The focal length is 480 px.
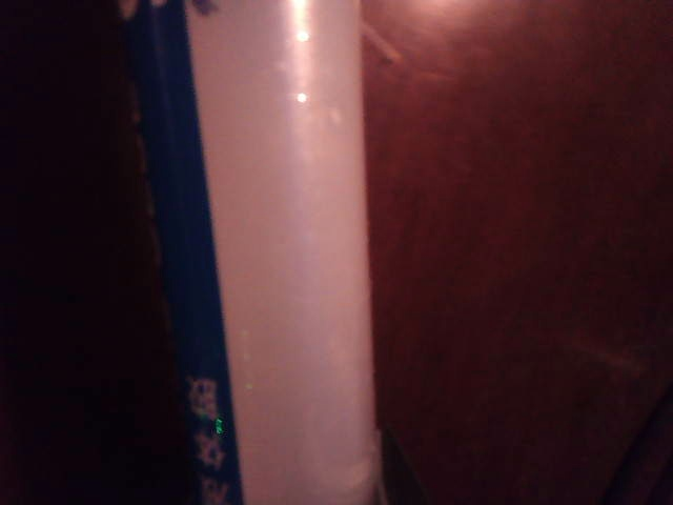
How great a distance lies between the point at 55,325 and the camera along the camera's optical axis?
92 millimetres

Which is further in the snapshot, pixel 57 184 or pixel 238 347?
pixel 57 184

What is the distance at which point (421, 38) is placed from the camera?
111 millimetres

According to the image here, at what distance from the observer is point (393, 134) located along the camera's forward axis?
112 mm

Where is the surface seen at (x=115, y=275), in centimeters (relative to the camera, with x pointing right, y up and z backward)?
(-4.5, -0.5, -9.4)

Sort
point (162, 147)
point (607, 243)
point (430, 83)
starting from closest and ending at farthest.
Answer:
point (162, 147) < point (430, 83) < point (607, 243)

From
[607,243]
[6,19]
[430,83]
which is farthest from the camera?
[607,243]

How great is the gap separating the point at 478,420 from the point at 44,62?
130 millimetres

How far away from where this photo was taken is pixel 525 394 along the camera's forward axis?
137 mm

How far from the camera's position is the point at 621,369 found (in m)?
0.15

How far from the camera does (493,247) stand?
0.13 meters

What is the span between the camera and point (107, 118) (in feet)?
0.30

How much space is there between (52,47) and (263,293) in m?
0.06

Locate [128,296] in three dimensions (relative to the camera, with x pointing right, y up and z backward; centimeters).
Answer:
(-4.2, -0.9, -9.5)

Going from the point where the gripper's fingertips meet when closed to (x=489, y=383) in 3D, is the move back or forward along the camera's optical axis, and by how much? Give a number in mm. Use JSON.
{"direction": "forward", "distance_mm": 36}

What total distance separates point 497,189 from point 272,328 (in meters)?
0.08

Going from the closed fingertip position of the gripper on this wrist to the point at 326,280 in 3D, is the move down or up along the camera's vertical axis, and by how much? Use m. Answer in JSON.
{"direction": "up", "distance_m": 0.033}

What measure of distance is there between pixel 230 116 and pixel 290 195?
0.01 m

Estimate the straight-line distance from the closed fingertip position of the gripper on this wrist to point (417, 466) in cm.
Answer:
4.7

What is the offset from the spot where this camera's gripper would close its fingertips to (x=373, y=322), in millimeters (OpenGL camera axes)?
(17, 20, -21)

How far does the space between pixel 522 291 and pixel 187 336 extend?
97 millimetres

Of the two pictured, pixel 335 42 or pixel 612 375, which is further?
pixel 612 375

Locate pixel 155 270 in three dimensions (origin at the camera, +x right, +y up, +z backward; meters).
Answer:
(-0.038, -0.004, -0.096)

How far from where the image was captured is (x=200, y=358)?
0.07 meters

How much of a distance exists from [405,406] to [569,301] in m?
0.06

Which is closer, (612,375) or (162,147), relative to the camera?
(162,147)

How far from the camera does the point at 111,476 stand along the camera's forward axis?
0.323ft
